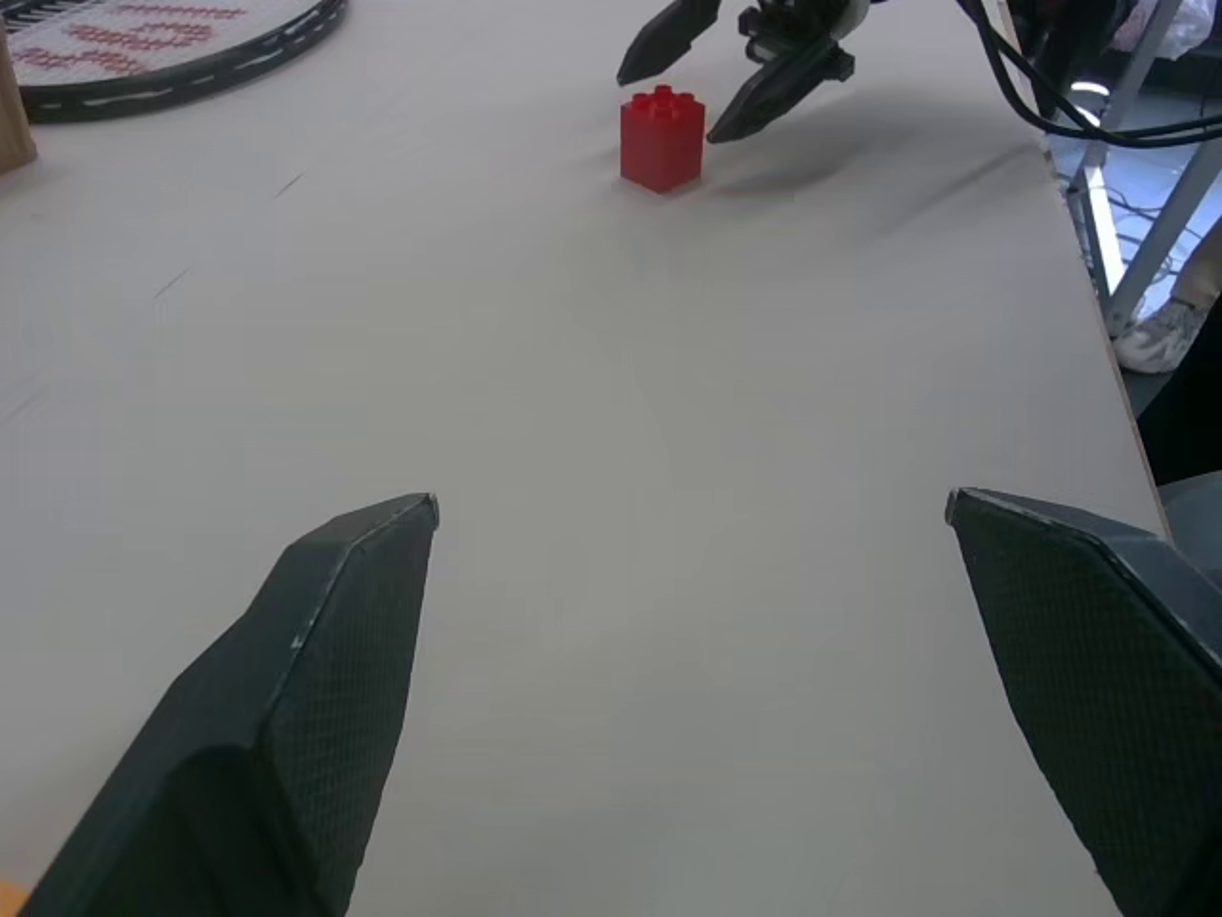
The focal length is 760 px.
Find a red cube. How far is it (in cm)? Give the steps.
Location: (663, 119)
Endpoints: (662, 86), (662, 191)
Size in the image = 191 - 86 = 105 px
Real size ~ 4.7 cm
Depth = focal length * real size / size in the image = 760 * 4.7 / 105 = 34.0 cm
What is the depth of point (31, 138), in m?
0.408
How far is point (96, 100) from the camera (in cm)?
44.1
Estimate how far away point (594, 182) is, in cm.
36.5
